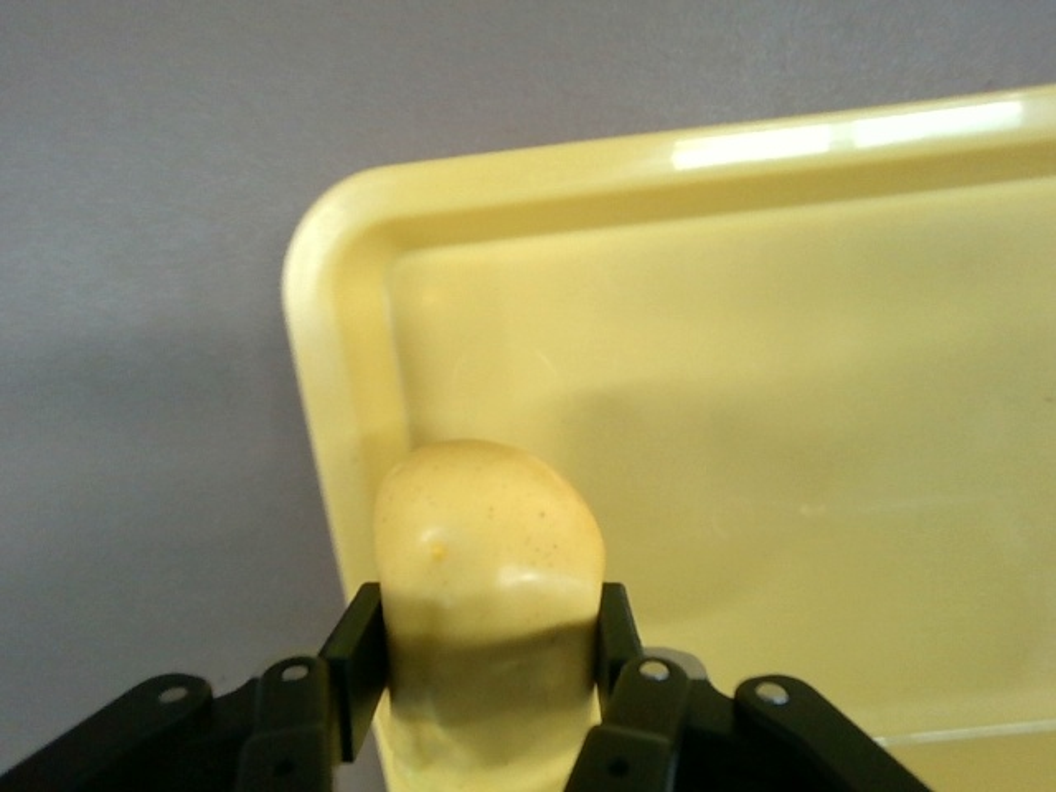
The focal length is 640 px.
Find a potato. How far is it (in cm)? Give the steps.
Pixel: (487, 578)
Edge pixels: (385, 616), (596, 616)
Span in the image = 596 - 385 = 211 px
Actual span ~ 4.5 cm
Distance from the camera = focal length * actual span / span in the image = 640 * 4.5 / 211 = 13.6 cm
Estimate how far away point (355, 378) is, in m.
0.213
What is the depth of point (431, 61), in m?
0.193
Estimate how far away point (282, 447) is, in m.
0.227
